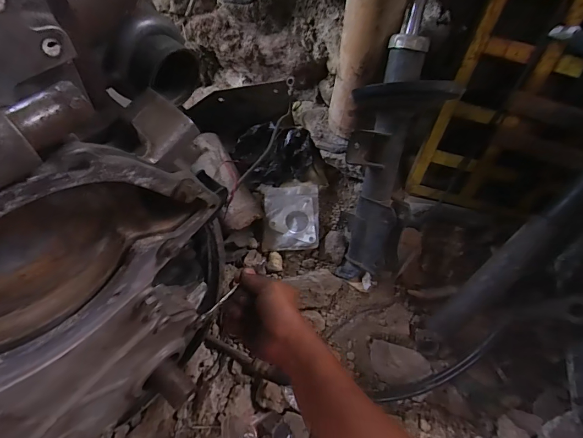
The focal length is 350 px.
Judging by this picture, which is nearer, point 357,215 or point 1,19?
point 1,19

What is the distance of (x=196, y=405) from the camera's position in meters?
0.56

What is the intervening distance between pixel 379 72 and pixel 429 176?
26.0cm

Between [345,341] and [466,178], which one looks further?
[466,178]

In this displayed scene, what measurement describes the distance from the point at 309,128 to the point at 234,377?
493 millimetres

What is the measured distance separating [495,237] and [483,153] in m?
0.16

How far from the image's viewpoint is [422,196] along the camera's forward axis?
710 mm

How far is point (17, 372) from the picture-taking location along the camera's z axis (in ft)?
0.66

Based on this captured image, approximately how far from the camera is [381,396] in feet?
1.81

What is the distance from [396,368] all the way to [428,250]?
22.6 centimetres

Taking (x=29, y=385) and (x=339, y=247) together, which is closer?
(x=29, y=385)

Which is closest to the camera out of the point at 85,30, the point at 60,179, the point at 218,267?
the point at 60,179

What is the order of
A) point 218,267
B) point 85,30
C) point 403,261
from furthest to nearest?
1. point 403,261
2. point 218,267
3. point 85,30

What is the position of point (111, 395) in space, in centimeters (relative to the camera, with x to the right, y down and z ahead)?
(-18.0, 17.6, 35.3)

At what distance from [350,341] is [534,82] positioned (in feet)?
1.67

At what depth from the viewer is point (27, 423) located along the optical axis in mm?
249

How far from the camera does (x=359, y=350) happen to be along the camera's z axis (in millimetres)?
592

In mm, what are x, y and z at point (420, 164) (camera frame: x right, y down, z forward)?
(247, -104, 676)

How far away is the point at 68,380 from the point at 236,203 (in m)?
0.45

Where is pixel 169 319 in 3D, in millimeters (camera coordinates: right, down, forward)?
(-118, 97, 340)

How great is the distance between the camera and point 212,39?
2.552 feet

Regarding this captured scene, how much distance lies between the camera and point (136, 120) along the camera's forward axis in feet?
0.67

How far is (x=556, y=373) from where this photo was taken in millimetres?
538
